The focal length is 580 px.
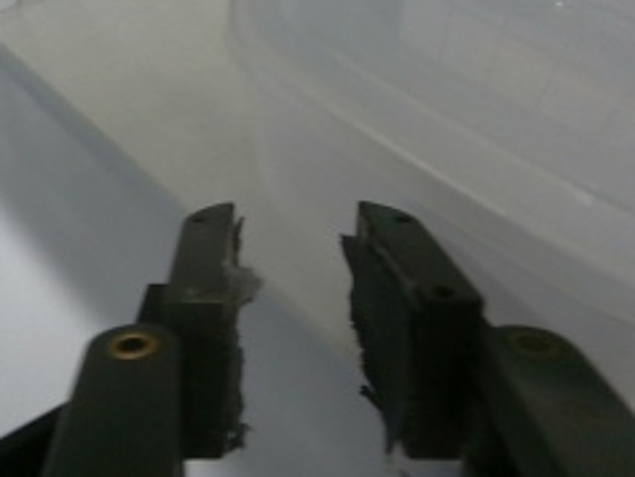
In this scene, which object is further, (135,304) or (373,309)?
(135,304)

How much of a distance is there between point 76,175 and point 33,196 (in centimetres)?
1.7

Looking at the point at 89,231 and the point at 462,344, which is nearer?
the point at 462,344

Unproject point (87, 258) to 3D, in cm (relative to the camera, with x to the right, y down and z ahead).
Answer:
(-7.5, 0.7, 18.1)

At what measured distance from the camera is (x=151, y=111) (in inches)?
7.71

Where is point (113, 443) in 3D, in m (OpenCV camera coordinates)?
(-0.020, 0.020, 0.056)

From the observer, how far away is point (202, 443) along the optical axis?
0.08 metres

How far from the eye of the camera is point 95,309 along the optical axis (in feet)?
0.56

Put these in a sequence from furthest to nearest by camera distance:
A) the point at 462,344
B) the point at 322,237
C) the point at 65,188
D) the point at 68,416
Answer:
1. the point at 65,188
2. the point at 322,237
3. the point at 462,344
4. the point at 68,416

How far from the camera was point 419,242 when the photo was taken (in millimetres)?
93

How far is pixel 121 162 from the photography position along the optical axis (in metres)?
0.19

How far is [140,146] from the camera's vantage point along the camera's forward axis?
0.614ft

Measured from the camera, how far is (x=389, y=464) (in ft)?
0.50

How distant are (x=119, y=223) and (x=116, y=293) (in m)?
0.03

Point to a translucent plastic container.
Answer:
[550, 100]

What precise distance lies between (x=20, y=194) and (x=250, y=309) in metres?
0.10

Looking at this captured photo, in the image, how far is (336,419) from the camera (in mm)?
157

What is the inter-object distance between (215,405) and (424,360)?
1.12 inches
